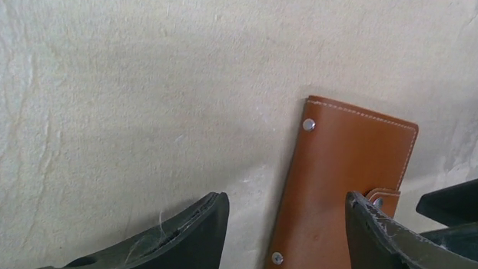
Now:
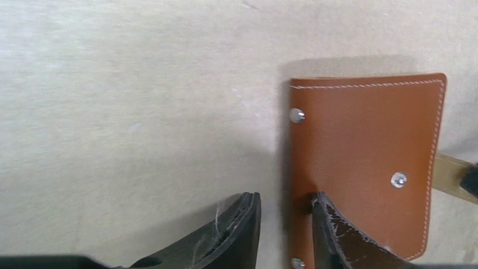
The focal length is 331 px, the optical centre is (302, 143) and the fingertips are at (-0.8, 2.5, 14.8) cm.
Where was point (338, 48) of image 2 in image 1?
[335, 76]
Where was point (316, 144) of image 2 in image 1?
[320, 153]
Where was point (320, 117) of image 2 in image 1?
[327, 130]
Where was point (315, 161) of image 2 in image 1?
[320, 167]
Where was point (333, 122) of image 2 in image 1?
[336, 137]
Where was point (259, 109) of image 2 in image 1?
[275, 124]
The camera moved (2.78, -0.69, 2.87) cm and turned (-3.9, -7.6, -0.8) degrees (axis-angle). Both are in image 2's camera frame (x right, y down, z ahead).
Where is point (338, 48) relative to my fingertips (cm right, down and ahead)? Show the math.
Match in image 1: (335, 76)
Lens distortion: small
Corrected for the turn = (335, 76) rotated by (3.9, 7.6, 0.8) degrees = (382, 51)
Disparity in x = 382 − 338 = 44 px
Pixels from centre = 382 − 302 = 80 px
Depth = (focal length × move right − pixels from centre × move ahead) ÷ disparity = (331 × 2.78 − 80 × 2.87) ÷ 44 = (920.18 − 229.6) ÷ 44 = 690.58 ÷ 44 = 15.7 cm
Right of the camera = (x − centre x) × depth ÷ focal length = (338 − 302) × 15.7 ÷ 331 = 1.7 cm
Down from the camera = (y − centre y) × depth ÷ focal length = (48 − 143) × 15.7 ÷ 331 = -4.5 cm
From the fingertips = (right, down, depth) − fingertips = (1.7, -4.5, 15.7) − (-0.8, 2.5, 14.8) = (2.5, -7.0, 0.9) cm
Is that point where the fingertips would close? no
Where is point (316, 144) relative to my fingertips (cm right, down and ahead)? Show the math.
Match in image 1: (320, 153)
Lens distortion: small
Corrected for the turn = (320, 153) rotated by (3.9, 7.6, 0.8) degrees = (365, 131)
Disparity in x = 365 − 316 = 49 px
Pixels from centre = 365 − 302 = 63 px
Depth = (focal length × move right − pixels from centre × move ahead) ÷ disparity = (331 × 2.78 − 63 × 2.87) ÷ 49 = (920.18 − 180.81) ÷ 49 = 739.37 ÷ 49 = 15.1 cm
Right of the camera = (x − centre x) × depth ÷ focal length = (316 − 302) × 15.1 ÷ 331 = 0.6 cm
Down from the camera = (y − centre y) × depth ÷ focal length = (144 − 143) × 15.1 ÷ 331 = 0.0 cm
From the fingertips = (right, down, depth) − fingertips = (0.6, 0.0, 15.1) − (-0.8, 2.5, 14.8) = (1.4, -2.5, 0.3) cm
Is that point where the fingertips would close? no
